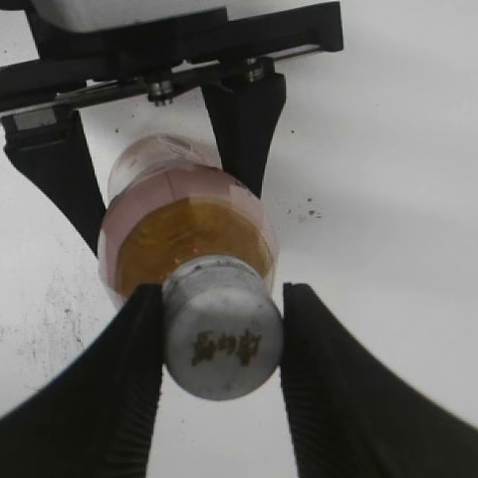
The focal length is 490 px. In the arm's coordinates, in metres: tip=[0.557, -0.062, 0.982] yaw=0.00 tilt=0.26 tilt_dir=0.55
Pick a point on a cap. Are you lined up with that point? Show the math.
Cap: pixel (224, 342)
Going straight down, the gripper lands at: (225, 322)
Gap right in the picture ≈ -0.002 m
Gap up in the picture ≈ -0.001 m
Picture right, in the arm's axes = (cos(yaw), sin(yaw)) = (cos(0.00), sin(0.00)) = (1.000, 0.000)
Picture up, in the arm's axes = (-sin(yaw), cos(yaw)) = (0.000, 1.000)
Move = gap right × picture right + gap up × picture up = -0.002 × (1.000, 0.000) + (-0.001) × (0.000, 1.000) = (-0.002, -0.001) m
Goal = tip + move = (0.557, -0.062) + (-0.002, -0.001) = (0.555, -0.063) m
Length of the move = √((-0.002)² + (-0.001)²) = 0.002 m
Lined up (within 0.02 m)? 0.002 < 0.02, so yes
